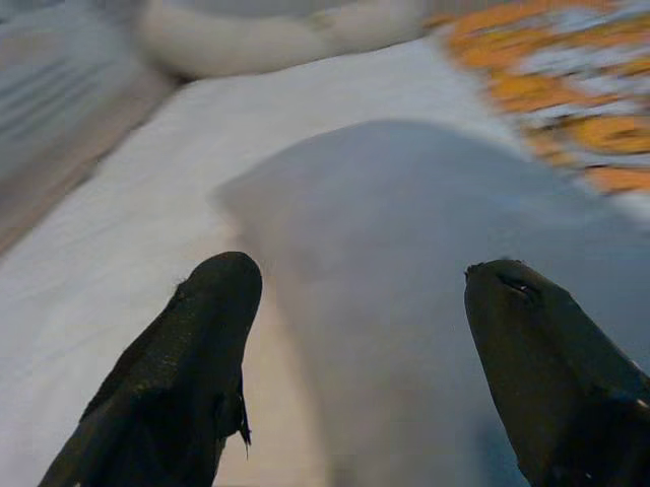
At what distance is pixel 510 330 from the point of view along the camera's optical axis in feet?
0.264

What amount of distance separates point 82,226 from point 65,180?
0.584ft

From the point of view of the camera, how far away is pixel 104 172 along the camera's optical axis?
73.5 centimetres

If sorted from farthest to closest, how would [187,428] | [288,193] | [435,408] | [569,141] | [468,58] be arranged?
[468,58], [569,141], [288,193], [435,408], [187,428]

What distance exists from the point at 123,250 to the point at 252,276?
49.1 centimetres

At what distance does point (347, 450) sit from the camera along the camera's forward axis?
18.6cm

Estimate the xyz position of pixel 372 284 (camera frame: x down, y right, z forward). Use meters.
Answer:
(0.021, 0.023, 0.216)

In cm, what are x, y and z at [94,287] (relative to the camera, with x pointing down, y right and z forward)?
(5.0, -26.9, 47.7)

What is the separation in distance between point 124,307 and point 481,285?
42.9 centimetres

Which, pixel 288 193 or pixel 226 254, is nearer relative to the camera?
pixel 226 254

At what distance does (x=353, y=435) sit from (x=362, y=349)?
0.039 meters

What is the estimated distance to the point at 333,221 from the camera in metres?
0.267

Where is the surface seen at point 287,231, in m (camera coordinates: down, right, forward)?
(-0.009, -0.029, 0.303)

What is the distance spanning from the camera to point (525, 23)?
0.982m

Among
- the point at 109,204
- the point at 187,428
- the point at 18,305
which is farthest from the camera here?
the point at 109,204

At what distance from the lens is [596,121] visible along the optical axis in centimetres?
56.5

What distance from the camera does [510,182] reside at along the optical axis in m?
0.238

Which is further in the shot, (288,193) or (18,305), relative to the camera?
(18,305)

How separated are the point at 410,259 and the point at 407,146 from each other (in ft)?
0.374

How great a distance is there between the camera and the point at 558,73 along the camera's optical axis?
721 mm

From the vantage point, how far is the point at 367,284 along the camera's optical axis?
219 millimetres

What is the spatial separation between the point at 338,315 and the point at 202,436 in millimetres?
159

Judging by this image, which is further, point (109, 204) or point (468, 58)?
point (468, 58)
